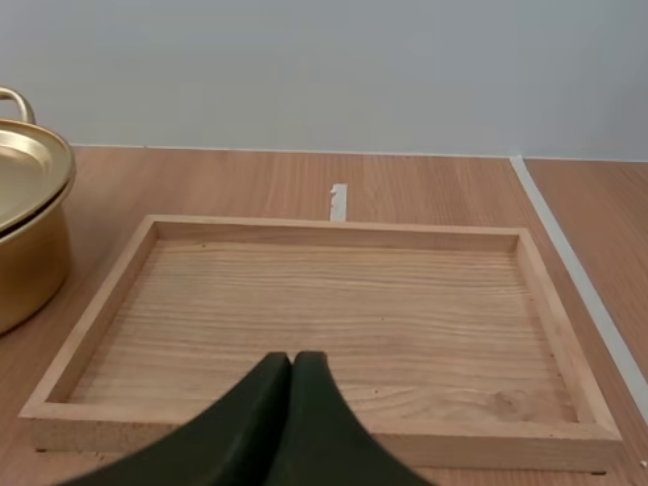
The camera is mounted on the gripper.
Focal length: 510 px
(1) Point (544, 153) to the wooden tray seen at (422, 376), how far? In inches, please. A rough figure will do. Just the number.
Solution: 12
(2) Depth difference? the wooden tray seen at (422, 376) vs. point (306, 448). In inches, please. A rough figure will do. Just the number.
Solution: 7
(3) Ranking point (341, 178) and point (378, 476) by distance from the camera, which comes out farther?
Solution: point (341, 178)
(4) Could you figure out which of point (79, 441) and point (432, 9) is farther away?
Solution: point (432, 9)
